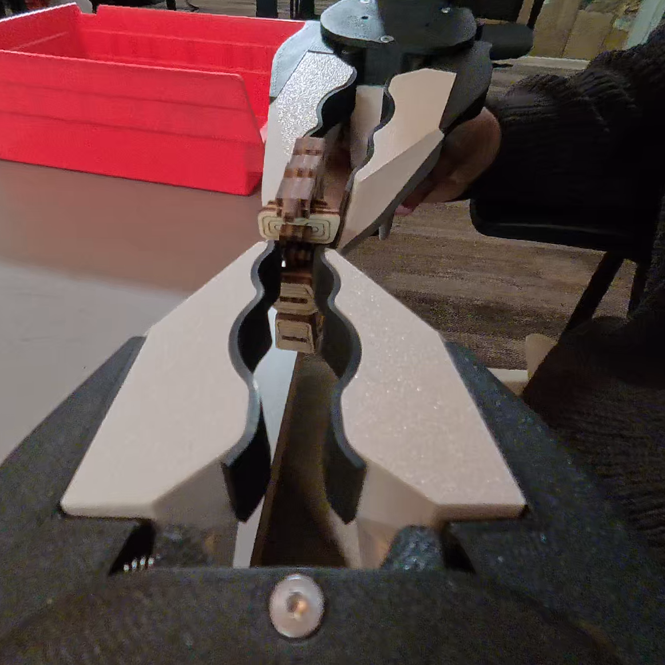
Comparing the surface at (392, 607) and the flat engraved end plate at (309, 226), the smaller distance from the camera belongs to the surface at (392, 607).
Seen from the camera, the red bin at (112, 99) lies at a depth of 33.6 centimetres.
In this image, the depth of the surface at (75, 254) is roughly 31.5 centimetres.
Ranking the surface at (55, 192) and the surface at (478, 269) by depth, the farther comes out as the surface at (478, 269).
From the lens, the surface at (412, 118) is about 17.1 centimetres away.
